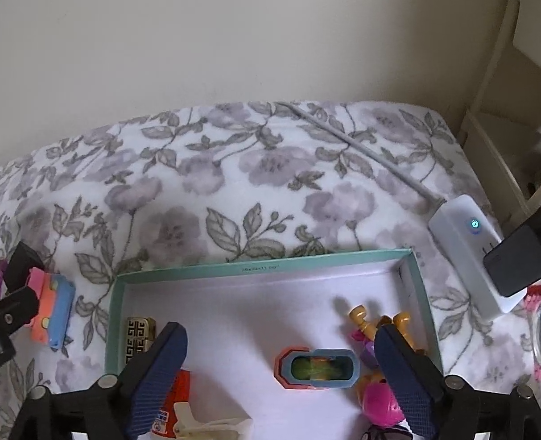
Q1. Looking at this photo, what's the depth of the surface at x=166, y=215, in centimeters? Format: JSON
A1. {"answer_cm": 25.3}

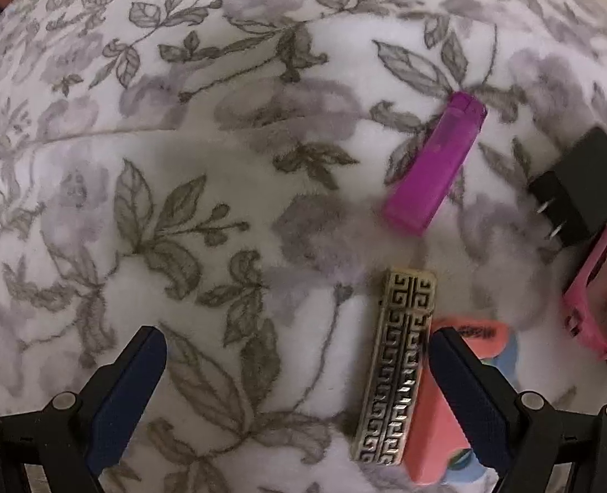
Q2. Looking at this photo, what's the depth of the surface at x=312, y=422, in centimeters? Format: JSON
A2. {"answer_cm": 13.3}

